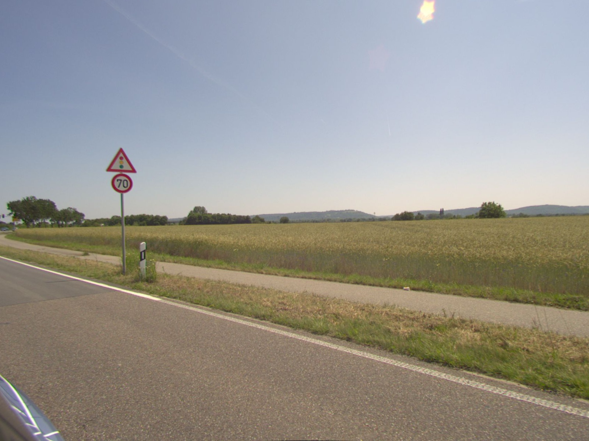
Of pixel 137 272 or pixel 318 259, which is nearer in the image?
pixel 137 272

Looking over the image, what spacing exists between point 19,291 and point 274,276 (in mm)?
7408

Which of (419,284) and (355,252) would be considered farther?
(355,252)

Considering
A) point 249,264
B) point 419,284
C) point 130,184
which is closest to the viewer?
point 419,284

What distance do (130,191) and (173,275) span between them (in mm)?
3503

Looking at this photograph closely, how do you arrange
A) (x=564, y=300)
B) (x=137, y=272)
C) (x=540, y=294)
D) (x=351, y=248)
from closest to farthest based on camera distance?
1. (x=564, y=300)
2. (x=540, y=294)
3. (x=137, y=272)
4. (x=351, y=248)

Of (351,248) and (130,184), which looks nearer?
(130,184)

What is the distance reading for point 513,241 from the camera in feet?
50.3

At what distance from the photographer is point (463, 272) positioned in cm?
1076

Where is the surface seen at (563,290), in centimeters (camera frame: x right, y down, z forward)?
(703, 178, 928)

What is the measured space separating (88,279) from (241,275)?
501 centimetres

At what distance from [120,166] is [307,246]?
7.80m

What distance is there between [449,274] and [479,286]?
1.73 metres

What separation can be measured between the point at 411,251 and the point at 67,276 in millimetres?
11460

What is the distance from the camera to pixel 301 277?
41.9ft

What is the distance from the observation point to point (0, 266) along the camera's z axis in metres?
15.2

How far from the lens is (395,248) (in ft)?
48.0

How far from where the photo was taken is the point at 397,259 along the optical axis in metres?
12.8

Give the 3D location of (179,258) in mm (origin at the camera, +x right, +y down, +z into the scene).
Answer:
(-6410, 2060, 20963)

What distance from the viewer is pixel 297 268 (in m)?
15.2

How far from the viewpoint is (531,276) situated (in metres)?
9.62

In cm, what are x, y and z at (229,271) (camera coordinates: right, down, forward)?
(-266, 206, 1536)

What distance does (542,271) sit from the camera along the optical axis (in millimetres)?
9570
